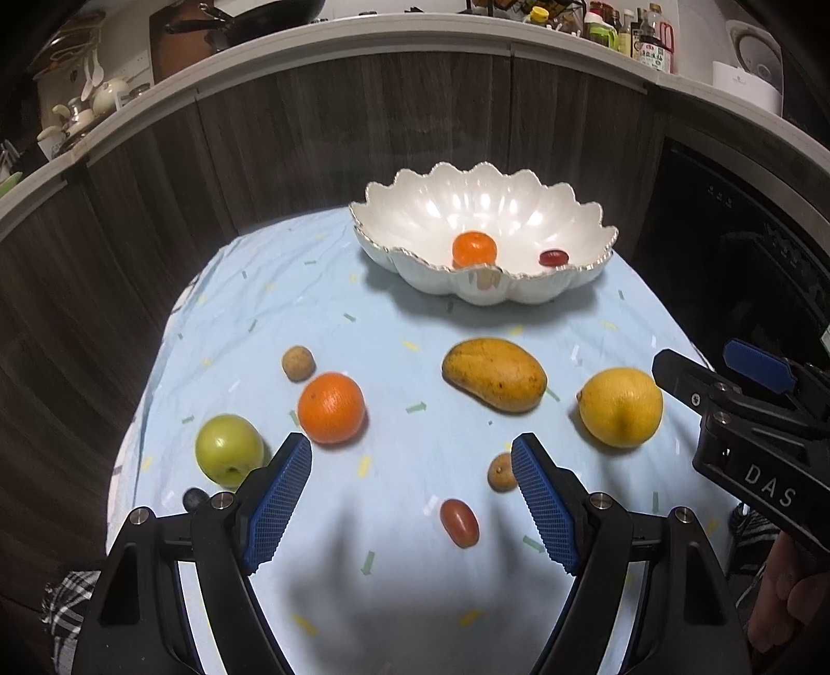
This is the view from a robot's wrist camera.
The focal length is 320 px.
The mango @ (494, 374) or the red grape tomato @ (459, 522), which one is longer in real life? mango
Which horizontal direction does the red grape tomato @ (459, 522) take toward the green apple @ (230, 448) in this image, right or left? left
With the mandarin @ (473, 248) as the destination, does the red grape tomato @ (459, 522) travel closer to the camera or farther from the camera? farther
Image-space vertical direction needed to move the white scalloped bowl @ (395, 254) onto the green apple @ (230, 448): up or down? down
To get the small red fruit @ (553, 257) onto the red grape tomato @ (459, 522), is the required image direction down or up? down
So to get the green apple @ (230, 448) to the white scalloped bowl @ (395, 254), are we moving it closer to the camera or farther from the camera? farther
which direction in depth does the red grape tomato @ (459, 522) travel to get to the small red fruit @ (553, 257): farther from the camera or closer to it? farther
